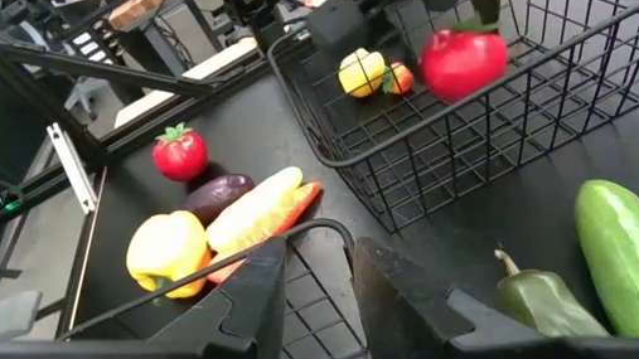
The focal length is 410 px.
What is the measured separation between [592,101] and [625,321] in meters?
0.18

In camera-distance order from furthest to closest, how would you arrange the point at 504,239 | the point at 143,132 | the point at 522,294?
the point at 143,132 → the point at 504,239 → the point at 522,294

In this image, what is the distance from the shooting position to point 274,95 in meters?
0.60

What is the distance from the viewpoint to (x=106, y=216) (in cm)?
57.5

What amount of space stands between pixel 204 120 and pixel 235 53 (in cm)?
17.7

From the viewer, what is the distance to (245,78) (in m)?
0.66

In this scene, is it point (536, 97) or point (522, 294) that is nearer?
point (522, 294)

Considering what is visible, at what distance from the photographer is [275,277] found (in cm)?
7.9

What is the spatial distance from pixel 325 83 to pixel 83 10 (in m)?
1.56

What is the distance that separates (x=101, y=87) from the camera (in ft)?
10.98

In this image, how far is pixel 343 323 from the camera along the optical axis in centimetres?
32.4

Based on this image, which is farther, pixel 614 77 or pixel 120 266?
pixel 120 266

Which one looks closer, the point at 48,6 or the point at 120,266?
the point at 120,266

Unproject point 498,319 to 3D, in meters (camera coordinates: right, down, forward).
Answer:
(0.028, 0.022, 0.066)

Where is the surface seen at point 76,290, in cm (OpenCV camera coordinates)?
(-30.4, 13.8, 48.7)

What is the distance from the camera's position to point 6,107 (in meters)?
2.87

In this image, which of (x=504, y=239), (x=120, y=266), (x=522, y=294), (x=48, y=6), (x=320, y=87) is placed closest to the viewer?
(x=522, y=294)

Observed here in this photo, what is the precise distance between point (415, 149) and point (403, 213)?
7.7cm

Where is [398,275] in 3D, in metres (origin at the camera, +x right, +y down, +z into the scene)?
(0.016, 0.019, 0.082)

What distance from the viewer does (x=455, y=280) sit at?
312 mm

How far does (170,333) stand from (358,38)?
290 millimetres

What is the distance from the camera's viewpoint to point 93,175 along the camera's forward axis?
0.67 meters

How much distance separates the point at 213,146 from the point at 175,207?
0.11m
